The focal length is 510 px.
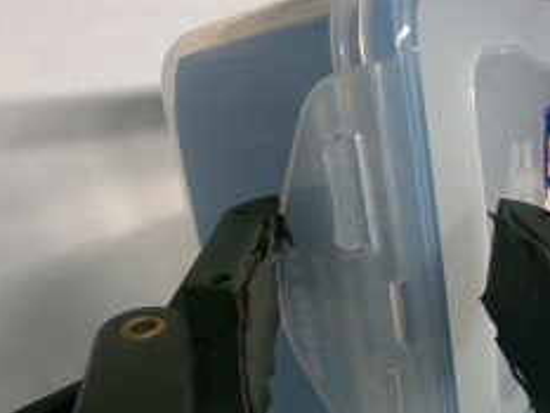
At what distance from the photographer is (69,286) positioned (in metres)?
0.142

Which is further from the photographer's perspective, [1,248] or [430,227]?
[1,248]

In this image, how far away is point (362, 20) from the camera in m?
0.085

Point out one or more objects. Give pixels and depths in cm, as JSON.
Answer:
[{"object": "container", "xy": [454, 119], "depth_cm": 9.8}]

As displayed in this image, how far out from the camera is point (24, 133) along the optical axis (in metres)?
0.157

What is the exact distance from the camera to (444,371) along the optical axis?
92 millimetres

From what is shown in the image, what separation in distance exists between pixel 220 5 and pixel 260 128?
14.4cm

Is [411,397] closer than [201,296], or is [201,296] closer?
[201,296]

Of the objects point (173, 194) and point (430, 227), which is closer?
point (430, 227)

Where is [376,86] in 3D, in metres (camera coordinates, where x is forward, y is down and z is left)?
(0.085, -0.020, -0.017)

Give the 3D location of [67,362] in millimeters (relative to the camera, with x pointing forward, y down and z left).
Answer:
(132, 39, 51)

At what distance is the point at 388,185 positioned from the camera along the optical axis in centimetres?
8.8

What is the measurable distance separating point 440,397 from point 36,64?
0.153 m

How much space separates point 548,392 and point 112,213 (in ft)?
0.417

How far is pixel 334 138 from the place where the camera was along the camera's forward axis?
3.67 inches

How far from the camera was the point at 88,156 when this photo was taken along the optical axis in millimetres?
165

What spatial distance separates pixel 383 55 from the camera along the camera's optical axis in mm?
84

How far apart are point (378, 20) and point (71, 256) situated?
0.104m
